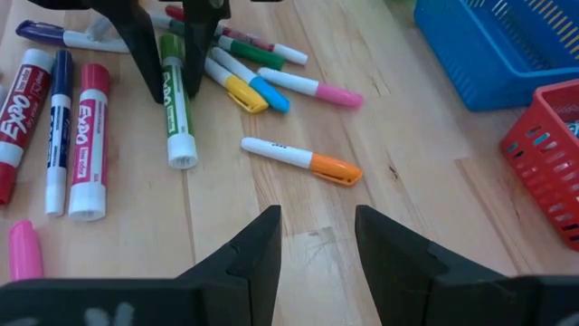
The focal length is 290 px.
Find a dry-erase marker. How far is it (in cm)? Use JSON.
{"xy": [328, 167], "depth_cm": 20.2}
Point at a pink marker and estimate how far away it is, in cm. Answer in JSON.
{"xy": [27, 268], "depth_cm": 15.6}
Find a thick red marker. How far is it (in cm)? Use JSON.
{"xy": [21, 110], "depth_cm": 19.4}
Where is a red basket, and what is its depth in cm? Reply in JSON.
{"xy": [539, 144], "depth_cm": 19.7}
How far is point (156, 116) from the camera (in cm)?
22.0
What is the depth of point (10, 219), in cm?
17.6
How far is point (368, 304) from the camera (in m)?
0.174
